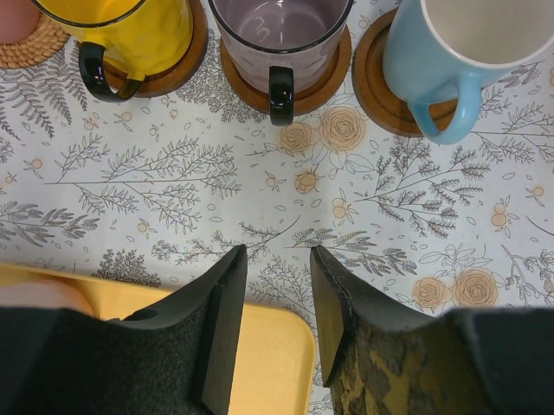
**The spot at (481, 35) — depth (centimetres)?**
23.8 cm

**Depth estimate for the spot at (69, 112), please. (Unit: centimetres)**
29.0 cm

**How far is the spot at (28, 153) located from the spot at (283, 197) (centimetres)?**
22.4 cm

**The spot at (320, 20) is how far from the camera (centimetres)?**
27.0 cm

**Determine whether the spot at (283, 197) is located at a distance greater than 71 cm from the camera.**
no

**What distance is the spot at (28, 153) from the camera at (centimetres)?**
29.0 cm

